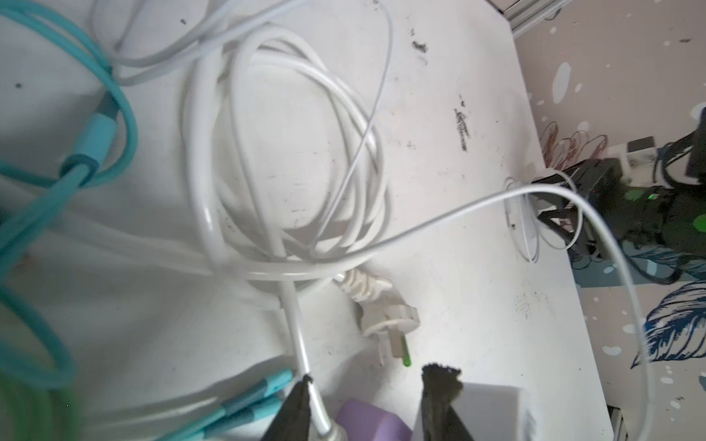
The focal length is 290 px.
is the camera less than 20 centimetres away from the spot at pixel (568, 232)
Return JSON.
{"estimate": false}
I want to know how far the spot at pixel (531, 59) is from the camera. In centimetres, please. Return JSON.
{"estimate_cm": 57.2}
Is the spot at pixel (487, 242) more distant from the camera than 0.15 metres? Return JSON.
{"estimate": true}
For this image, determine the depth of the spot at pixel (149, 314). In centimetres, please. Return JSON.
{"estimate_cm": 11.7}
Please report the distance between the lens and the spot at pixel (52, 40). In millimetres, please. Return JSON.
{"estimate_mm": 108}
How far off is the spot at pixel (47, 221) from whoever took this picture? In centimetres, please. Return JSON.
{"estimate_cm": 8.7}
